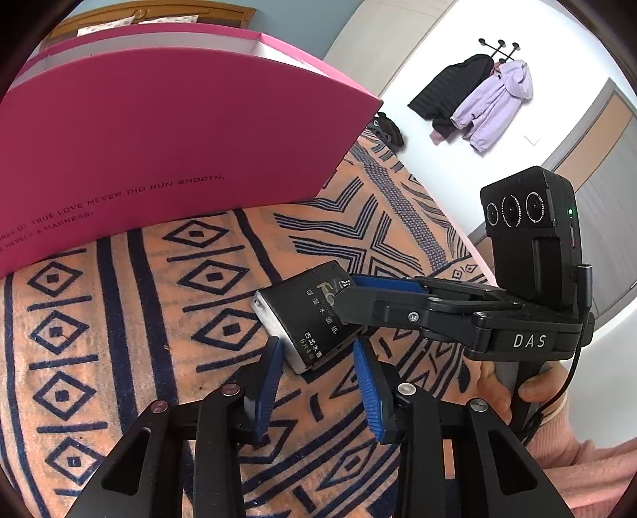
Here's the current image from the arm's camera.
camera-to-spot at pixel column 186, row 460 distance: 7.2 centimeters
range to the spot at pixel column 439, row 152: 119.3 centimeters
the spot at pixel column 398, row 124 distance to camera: 134.0 centimeters
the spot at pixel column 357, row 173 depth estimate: 27.0 centimeters
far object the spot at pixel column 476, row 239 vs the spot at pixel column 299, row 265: the spot at pixel column 476, row 239
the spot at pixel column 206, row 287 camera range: 12.0 centimeters
